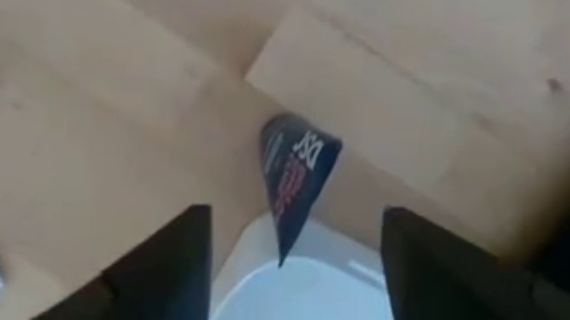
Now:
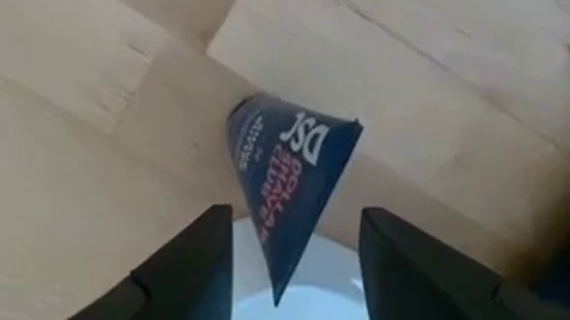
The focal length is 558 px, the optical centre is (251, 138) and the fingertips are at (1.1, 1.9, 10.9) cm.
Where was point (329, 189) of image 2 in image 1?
[319, 187]
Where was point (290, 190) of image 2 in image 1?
[296, 188]
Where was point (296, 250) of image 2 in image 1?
[295, 231]
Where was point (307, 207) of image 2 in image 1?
[305, 200]
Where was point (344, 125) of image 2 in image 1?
[333, 141]
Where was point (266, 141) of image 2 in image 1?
[284, 151]
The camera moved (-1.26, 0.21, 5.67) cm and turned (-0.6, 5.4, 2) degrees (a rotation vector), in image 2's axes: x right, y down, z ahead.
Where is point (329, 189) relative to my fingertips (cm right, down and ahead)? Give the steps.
Same point in image 1: (319, 187)
Lens distortion: small
Corrected for the turn = (319, 187) rotated by (0.6, -5.4, -2) degrees = (268, 179)
Shift in x = 268 - 329 = -61 px
Pixels from centre = 268 - 251 = 17 px
Depth = (focal length · move right - pixels from centre · move ahead) / shift = (558 · (-1.26) - 17 · 5.67) / (-61) = (-703.08 - 96.39) / (-61) = -799.47 / (-61) = 13.1 cm
Right of the camera = (x - centre x) · depth / focal length = (329 - 251) · 13.1 / 558 = 1.8 cm
Down from the camera = (y - centre y) · depth / focal length = (189 - 138) · 13.1 / 558 = 1.2 cm
Offset = (right, down, depth) - fingertips = (1.8, 1.2, 13.1) - (1.1, 1.9, 10.9) = (0.7, -0.7, 2.2) cm
Between the fingers? no
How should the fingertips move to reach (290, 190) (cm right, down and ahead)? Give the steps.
Same point in image 1: (296, 188)
Lens distortion: small
Corrected for the turn = (296, 188) rotated by (0.6, -5.4, -2) degrees = (245, 181)
Shift in x = 245 - 290 = -45 px
Pixels from centre = 245 - 251 = -6 px
Depth = (focal length · move right - pixels from centre · move ahead) / shift = (558 · (-1.26) - (-6) · 5.67) / (-45) = (-703.08 - (-34.02)) / (-45) = -669.06 / (-45) = 14.9 cm
Right of the camera = (x - centre x) · depth / focal length = (290 - 251) · 14.9 / 558 = 1.0 cm
Down from the camera = (y - centre y) · depth / focal length = (190 - 138) · 14.9 / 558 = 1.4 cm
Offset = (right, down, depth) - fingertips = (1.0, 1.4, 14.9) - (1.1, 1.9, 10.9) = (-0.1, -0.5, 4.0) cm
Between the fingers? no
